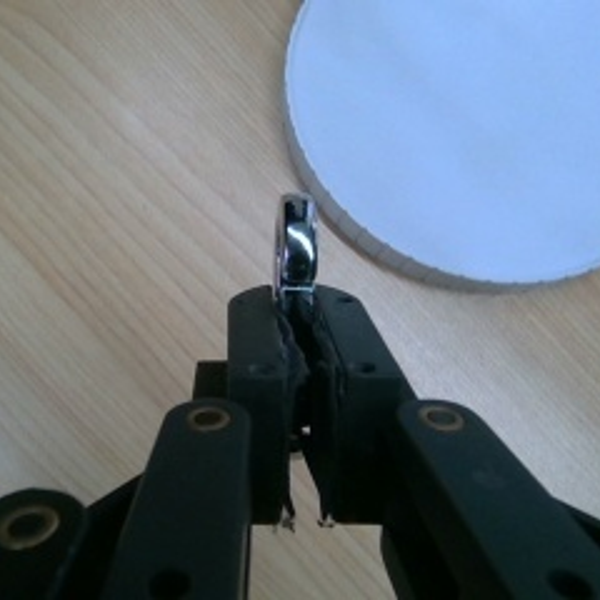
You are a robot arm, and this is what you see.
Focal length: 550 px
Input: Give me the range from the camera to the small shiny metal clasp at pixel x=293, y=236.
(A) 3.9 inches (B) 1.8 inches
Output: A
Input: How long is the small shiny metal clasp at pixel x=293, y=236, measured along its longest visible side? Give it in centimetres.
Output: 1.9 centimetres
